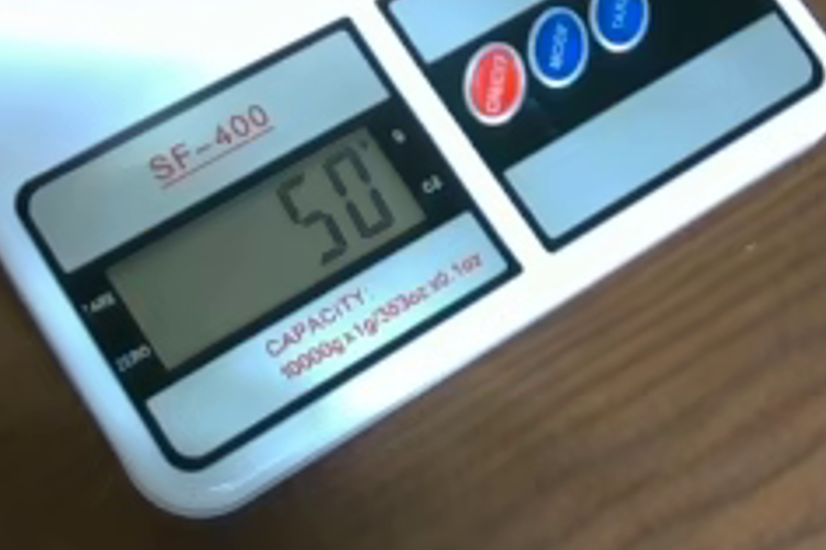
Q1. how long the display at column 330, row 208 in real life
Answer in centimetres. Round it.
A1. About 5 centimetres.

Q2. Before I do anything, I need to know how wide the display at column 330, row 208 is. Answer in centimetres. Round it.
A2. Best guess: 2 centimetres.

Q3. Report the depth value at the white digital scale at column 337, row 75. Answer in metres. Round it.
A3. It's 0.20 metres away.

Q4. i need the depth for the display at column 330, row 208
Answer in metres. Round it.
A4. Somewhere near 0.19 metres.

